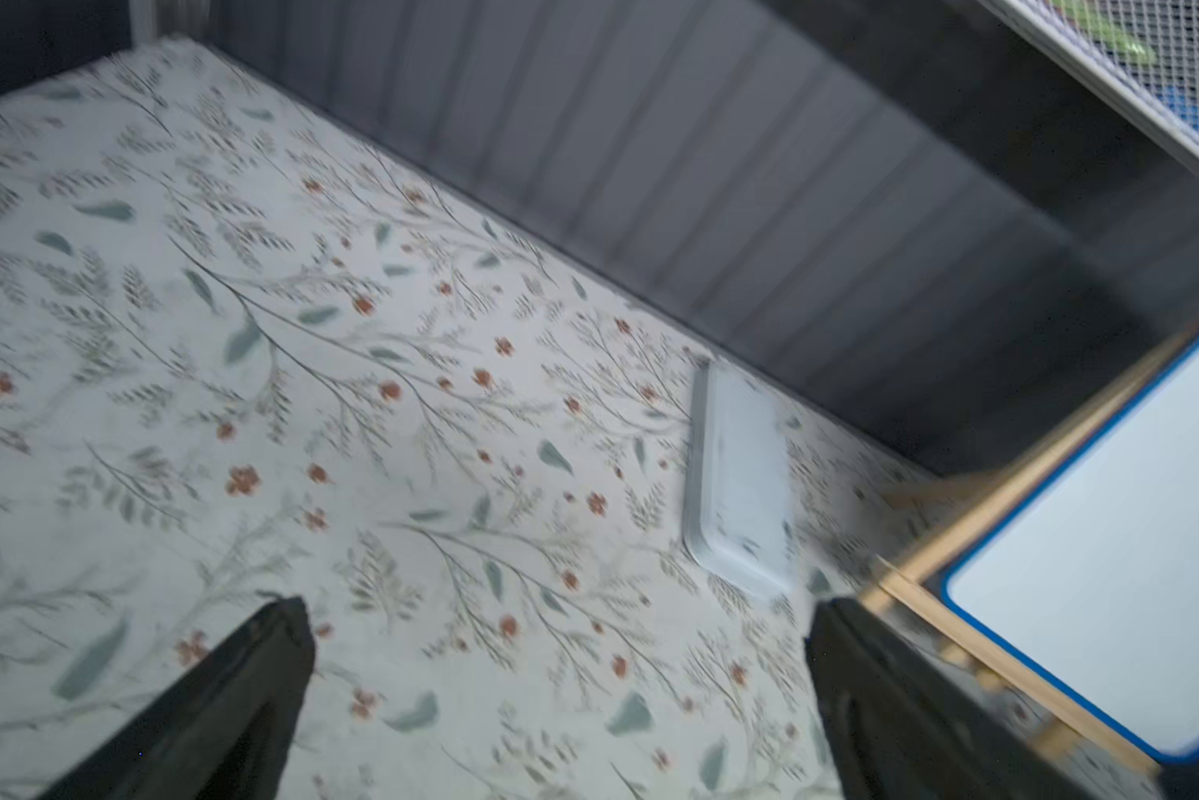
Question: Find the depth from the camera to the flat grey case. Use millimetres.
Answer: 440 millimeters.

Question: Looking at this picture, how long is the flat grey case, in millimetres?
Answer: 201 millimeters.

